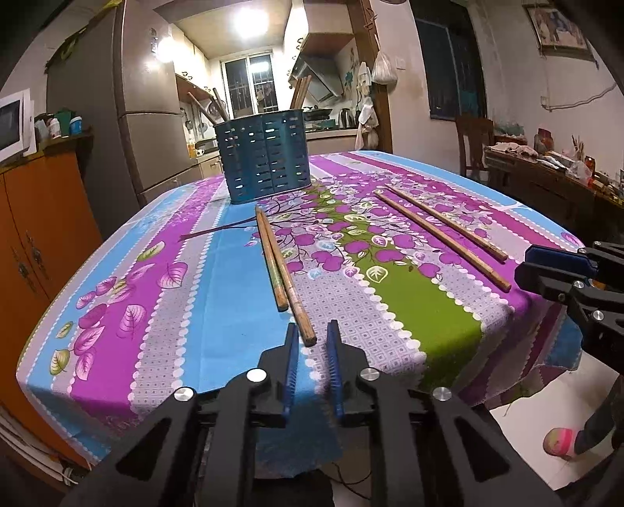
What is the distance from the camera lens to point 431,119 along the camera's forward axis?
138.6 cm

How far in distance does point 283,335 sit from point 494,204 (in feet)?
1.12

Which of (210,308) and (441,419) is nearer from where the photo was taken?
(441,419)

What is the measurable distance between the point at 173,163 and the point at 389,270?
48.64 inches

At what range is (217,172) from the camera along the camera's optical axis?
6.581 ft

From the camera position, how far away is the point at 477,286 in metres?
0.15

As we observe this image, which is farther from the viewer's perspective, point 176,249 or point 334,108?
point 334,108

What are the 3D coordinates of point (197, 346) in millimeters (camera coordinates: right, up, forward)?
(-72, -52, 135)

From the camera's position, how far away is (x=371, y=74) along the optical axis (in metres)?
1.23

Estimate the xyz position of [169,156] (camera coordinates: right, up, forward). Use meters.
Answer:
(-0.703, 0.542, 0.948)

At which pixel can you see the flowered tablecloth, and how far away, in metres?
(163,296), 0.185 metres

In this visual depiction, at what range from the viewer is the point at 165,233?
32.8 cm

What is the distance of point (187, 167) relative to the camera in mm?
1159

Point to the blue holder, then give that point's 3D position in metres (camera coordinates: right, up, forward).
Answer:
(266, 155), at (-0.070, 0.175, 0.350)

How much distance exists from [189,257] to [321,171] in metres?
0.37

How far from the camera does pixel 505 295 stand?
13.1 centimetres

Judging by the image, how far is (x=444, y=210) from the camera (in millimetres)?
265

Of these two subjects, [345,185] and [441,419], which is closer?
[441,419]

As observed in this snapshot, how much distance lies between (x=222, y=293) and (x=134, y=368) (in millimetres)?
92
